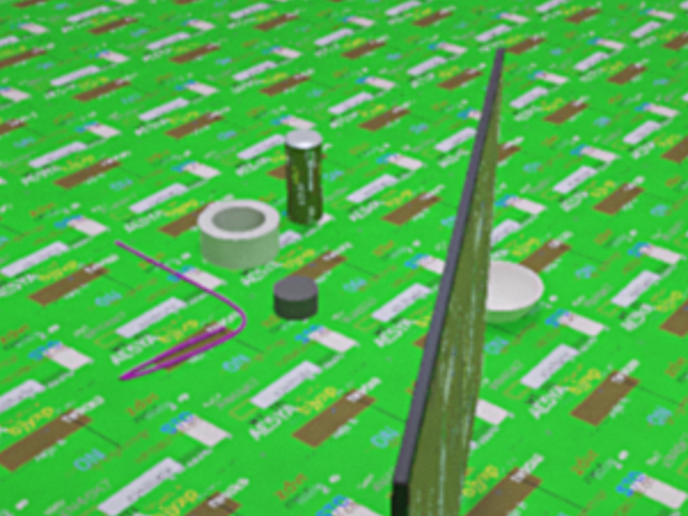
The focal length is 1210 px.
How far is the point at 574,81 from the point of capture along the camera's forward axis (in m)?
2.25

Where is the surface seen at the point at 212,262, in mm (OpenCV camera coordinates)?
(-180, 6, 1690)

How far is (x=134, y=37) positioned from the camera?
2423 mm

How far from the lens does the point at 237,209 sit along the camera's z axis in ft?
5.70

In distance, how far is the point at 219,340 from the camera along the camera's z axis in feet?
5.00

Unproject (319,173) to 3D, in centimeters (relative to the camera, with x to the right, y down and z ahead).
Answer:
(-3.4, -12.1, 174.8)

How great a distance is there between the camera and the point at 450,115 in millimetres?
2116

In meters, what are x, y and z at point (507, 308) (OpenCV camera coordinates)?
(0.207, 0.063, 1.519)

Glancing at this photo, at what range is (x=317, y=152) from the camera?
1727 millimetres

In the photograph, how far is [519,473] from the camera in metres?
1.31

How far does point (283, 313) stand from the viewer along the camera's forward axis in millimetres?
1569

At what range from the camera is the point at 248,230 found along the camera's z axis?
5.756 ft
